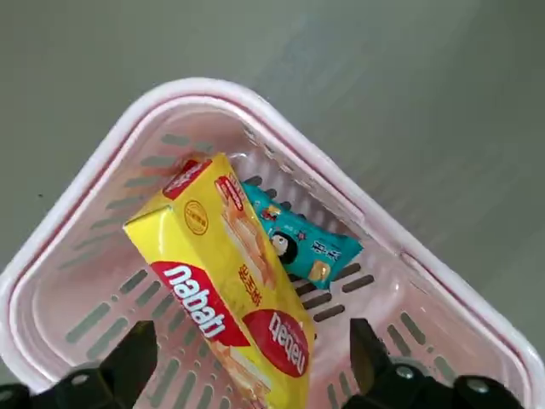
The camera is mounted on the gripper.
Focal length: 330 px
Question: How far is the long yellow pack at column 234, row 290 located from pixel column 174, row 34? Reply in plain English.
Answer: About 232 mm.

Question: Pixel column 119, row 319 from the small teal packet at column 298, row 242, distance? Reply in plain English.
Answer: Roughly 151 mm in a straight line.

Question: Work out how much farther the small teal packet at column 298, row 242 lies from the camera than the long yellow pack at column 234, row 290 does. Reply in plain English.
Answer: The small teal packet at column 298, row 242 is farther by 64 mm.

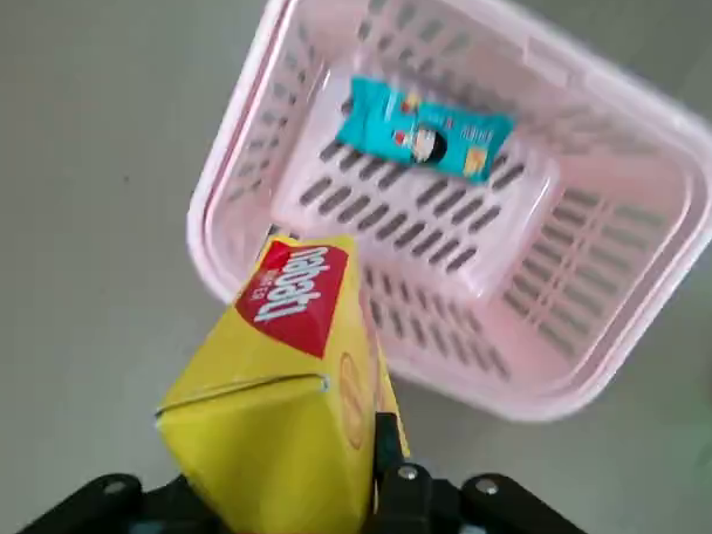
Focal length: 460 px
Question: How far is pixel column 108, row 326 located from the yellow pack at column 289, row 377? Reply in plain English.
Answer: About 393 mm.

Question: Pixel column 635, row 233 from pixel column 643, row 20, distance? Reply in plain English.
Answer: Roughly 196 mm in a straight line.

Question: Work out how much farther pixel column 198, row 340 lies from the camera than the yellow pack at column 289, row 377 does. Reply in plain English.
Answer: Pixel column 198, row 340 is farther by 339 mm.

